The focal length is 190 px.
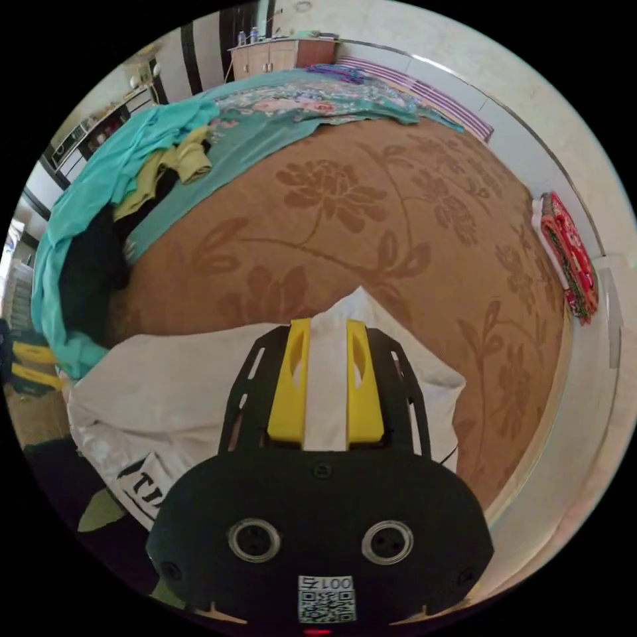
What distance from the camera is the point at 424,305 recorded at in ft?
0.870

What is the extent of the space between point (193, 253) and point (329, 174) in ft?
0.945

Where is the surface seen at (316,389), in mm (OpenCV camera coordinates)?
(-6, 79, 229)

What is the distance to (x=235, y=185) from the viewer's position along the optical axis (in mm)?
271

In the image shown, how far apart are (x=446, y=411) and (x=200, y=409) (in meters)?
0.356

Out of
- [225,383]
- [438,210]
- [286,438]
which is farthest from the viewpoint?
[438,210]

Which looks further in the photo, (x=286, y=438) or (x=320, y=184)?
(x=320, y=184)

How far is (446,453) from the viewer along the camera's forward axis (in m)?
0.224

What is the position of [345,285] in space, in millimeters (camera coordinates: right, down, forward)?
(35, -58, 258)

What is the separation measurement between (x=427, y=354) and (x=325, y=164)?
1.327 ft

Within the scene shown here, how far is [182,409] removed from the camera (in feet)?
0.654

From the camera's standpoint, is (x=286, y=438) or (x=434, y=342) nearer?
(x=286, y=438)

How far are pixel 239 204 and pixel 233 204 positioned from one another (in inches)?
0.43

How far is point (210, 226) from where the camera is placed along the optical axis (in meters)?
0.253

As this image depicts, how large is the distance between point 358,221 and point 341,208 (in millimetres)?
39

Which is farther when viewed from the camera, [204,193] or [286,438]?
[204,193]

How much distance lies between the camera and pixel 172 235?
24.2cm

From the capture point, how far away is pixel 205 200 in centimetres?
26.0

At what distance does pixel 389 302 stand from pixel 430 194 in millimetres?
306

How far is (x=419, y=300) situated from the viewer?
0.265m

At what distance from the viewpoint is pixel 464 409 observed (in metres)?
0.244

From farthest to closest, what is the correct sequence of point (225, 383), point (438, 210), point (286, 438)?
1. point (438, 210)
2. point (225, 383)
3. point (286, 438)

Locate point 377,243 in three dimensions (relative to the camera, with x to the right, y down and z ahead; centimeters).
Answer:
(9.2, -13.4, 27.5)
